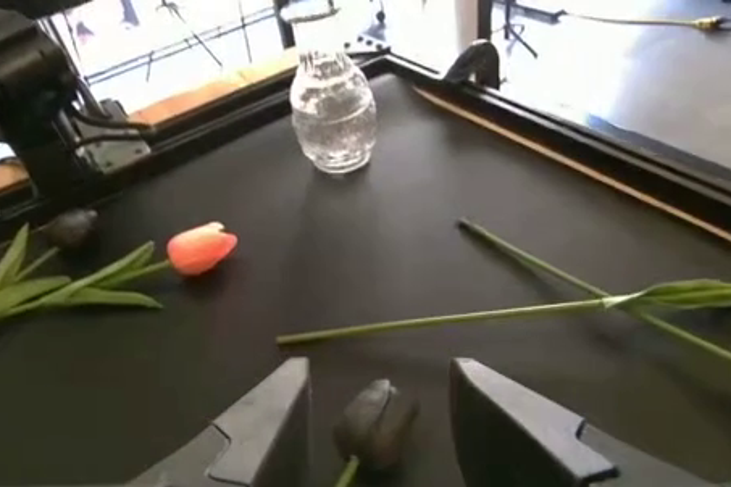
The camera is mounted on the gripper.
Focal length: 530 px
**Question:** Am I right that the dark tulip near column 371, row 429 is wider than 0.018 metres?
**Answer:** Yes

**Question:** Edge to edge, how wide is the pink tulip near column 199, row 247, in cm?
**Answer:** 3.1 centimetres

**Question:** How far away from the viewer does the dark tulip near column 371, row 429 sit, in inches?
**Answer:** 9.8 inches

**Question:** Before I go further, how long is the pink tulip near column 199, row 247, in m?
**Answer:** 0.049 metres

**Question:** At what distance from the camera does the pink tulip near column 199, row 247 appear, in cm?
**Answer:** 39.3 centimetres

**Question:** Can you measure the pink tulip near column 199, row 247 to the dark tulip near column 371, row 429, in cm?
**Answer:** 21.2 centimetres

